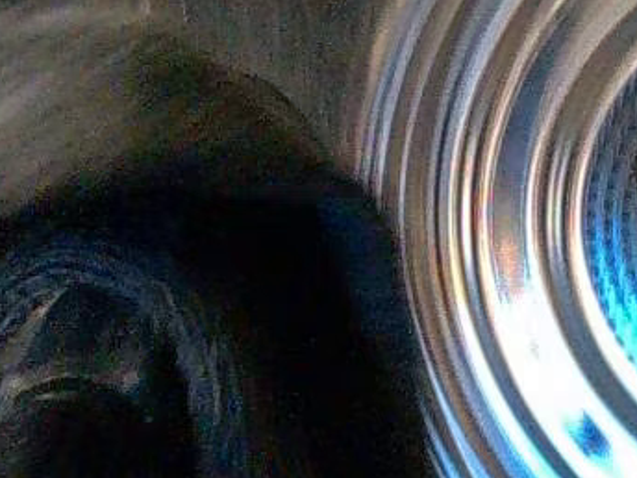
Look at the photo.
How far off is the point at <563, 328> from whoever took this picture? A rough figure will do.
about 47 centimeters
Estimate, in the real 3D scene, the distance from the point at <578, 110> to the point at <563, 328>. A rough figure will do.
about 14 centimeters
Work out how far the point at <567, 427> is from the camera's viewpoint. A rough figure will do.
about 48 centimeters
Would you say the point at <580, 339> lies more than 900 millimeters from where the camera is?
nope
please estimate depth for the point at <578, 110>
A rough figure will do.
about 45 centimeters
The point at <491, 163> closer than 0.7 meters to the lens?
yep
